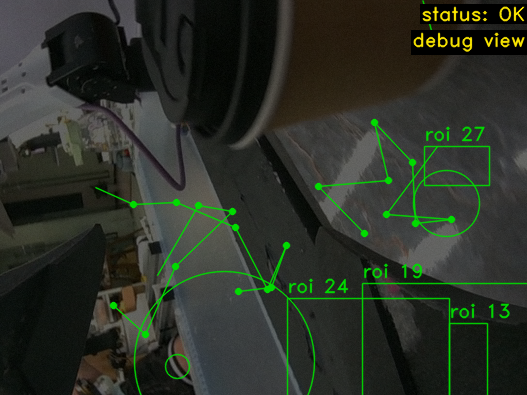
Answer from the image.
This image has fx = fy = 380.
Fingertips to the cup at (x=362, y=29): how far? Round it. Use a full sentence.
From the end effector fingertips to the cup at (x=362, y=29) it is 4 inches.

